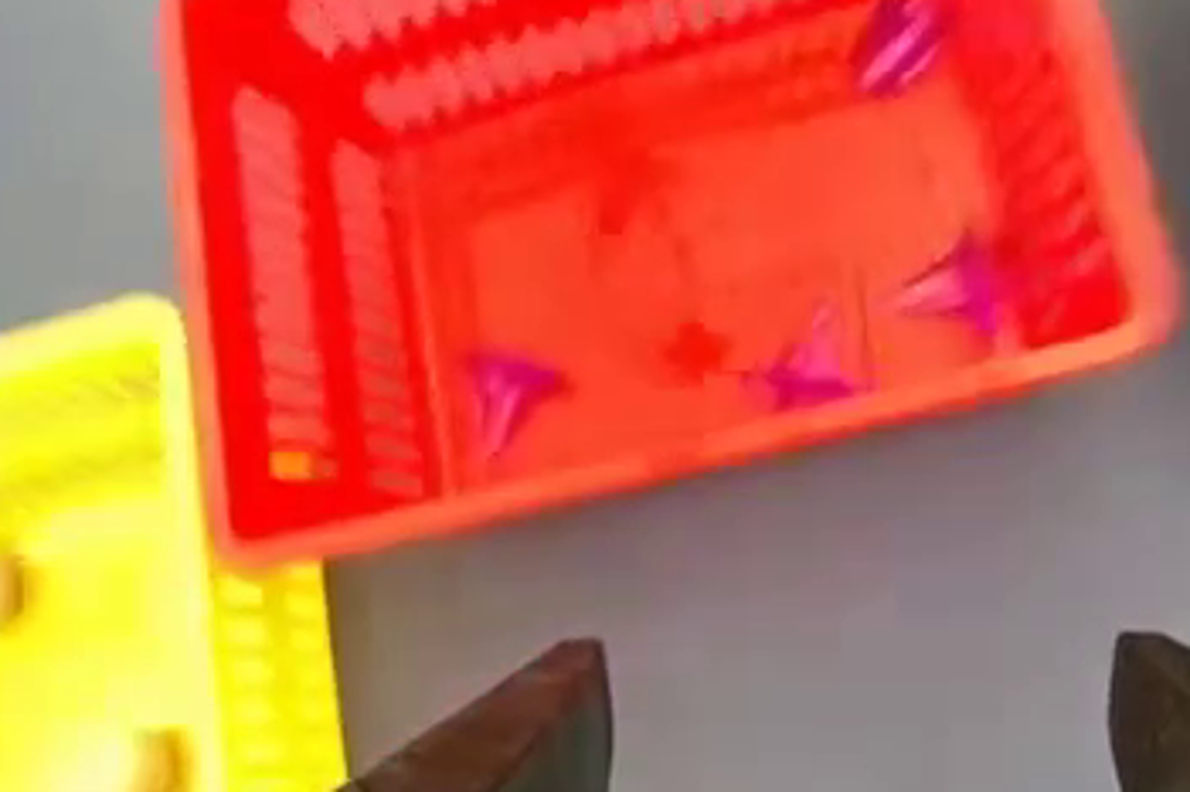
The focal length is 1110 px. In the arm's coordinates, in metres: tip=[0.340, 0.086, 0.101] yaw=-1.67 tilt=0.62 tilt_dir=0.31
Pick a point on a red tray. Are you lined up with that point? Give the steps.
Red tray: pixel (657, 215)
Spot straight below the gripper: (962, 731)
Offset right in the image ≈ -0.059 m
Offset up in the image ≈ 0.108 m
Image right, in the arm's axes = (cos(yaw), sin(yaw)) = (cos(-1.67), sin(-1.67)) = (-0.099, -0.995)
Image up, in the arm's axes = (-sin(yaw), cos(yaw)) = (0.995, -0.099)
Move = offset right · image right + offset up · image up = -0.059 · (-0.099, -0.995) + 0.108 · (0.995, -0.099) = (0.113, 0.048) m
Target = tip + move = (0.340, 0.086) + (0.113, 0.048) = (0.453, 0.134) m
Length of the move = √(0.113² + 0.048²) = 0.123 m
Lined up (within 0.02 m)? 0.123 ≥ 0.02, so no
